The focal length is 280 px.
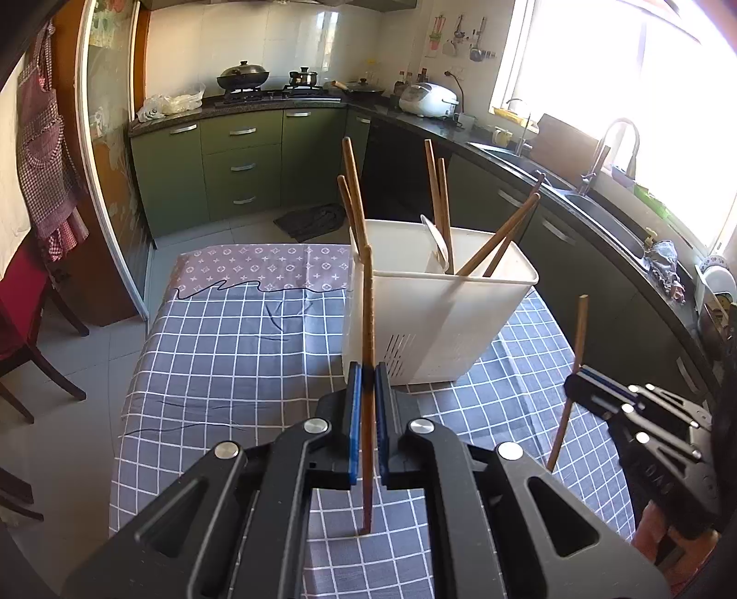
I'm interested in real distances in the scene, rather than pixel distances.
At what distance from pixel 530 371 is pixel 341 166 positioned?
5.748ft

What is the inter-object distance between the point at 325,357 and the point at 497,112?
158.3 cm

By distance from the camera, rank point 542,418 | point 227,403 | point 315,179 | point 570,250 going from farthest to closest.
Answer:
point 315,179 > point 570,250 > point 542,418 > point 227,403

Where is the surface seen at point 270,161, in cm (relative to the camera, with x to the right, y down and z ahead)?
(-56.3, -82.5, 145.4)

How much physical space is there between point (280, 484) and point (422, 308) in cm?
15.6

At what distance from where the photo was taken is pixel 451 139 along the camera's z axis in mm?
943

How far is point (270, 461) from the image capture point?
0.207 feet

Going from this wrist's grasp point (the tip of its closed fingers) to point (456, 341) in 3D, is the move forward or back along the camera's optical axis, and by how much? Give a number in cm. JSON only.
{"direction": "forward", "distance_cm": 10.3}

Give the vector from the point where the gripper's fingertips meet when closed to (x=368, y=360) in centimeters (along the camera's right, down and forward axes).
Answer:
(0.1, -1.0, -1.0)

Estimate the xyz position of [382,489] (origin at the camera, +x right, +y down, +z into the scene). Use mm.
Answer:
(14, 166, 211)

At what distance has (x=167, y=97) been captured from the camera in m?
0.981

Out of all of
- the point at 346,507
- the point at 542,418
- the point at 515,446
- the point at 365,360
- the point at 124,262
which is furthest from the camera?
the point at 124,262

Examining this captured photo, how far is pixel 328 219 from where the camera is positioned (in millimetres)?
1831

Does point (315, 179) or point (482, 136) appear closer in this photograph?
point (482, 136)

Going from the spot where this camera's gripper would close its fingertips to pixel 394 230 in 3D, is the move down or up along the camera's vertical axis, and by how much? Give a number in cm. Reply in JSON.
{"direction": "up", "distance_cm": 9.0}

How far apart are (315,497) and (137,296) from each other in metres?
1.257

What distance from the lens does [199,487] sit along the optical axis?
51 millimetres

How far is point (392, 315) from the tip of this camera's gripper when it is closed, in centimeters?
7.3

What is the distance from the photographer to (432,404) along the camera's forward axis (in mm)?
279

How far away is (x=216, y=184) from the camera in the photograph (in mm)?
1373

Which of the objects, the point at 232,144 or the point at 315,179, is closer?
the point at 232,144

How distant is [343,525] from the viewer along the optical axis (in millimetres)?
183

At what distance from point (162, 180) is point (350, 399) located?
5.551 feet

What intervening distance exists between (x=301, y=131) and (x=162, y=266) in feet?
3.697

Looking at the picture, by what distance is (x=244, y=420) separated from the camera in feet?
0.777

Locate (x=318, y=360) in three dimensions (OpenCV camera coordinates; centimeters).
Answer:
(-5.1, 6.3, 29.8)

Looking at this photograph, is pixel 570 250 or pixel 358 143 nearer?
pixel 570 250
